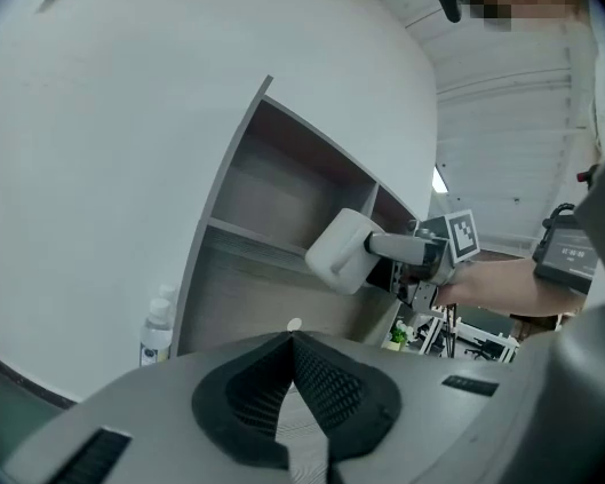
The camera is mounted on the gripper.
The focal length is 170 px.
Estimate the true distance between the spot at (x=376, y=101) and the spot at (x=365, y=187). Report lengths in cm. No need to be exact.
47 cm.

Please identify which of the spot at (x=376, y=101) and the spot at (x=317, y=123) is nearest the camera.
The spot at (x=317, y=123).

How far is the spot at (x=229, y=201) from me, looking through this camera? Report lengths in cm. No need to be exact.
35 cm.

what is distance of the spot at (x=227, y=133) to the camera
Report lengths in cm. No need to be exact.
32 cm.

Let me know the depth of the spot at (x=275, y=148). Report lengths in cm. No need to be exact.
38 cm.

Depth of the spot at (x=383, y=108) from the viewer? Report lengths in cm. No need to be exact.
57 cm.

